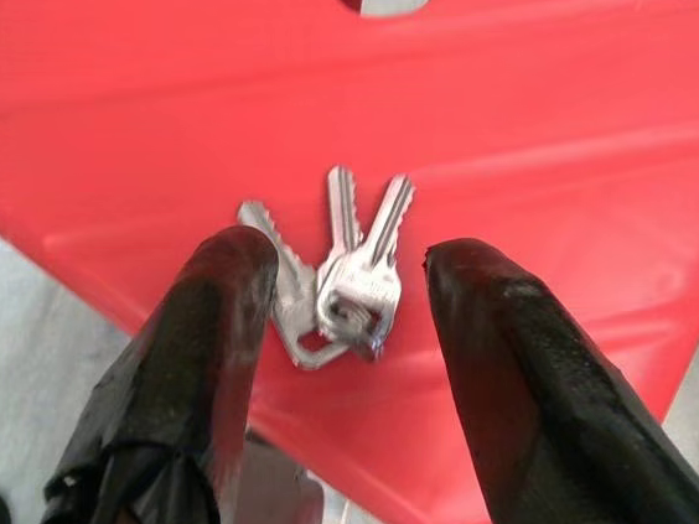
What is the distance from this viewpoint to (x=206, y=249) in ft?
0.27

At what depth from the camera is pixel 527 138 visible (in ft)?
0.44

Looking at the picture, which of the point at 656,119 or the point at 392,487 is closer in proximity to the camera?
the point at 392,487

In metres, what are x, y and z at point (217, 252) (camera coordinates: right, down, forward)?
(-0.022, -0.002, 0.082)

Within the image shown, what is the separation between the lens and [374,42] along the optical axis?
0.14 meters

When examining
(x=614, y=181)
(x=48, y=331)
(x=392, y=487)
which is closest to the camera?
(x=392, y=487)

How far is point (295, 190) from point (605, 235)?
0.264 feet

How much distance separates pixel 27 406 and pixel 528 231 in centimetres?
59.4

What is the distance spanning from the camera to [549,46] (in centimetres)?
14.4

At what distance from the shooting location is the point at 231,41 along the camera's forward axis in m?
0.14

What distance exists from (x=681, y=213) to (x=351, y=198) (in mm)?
86

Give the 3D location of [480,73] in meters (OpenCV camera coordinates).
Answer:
(0.037, -0.053, 0.140)

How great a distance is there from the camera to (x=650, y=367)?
0.401ft

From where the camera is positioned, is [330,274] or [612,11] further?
[612,11]

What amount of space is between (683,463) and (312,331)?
0.08 m

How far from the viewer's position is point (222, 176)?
0.13 m

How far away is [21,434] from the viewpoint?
1.737ft
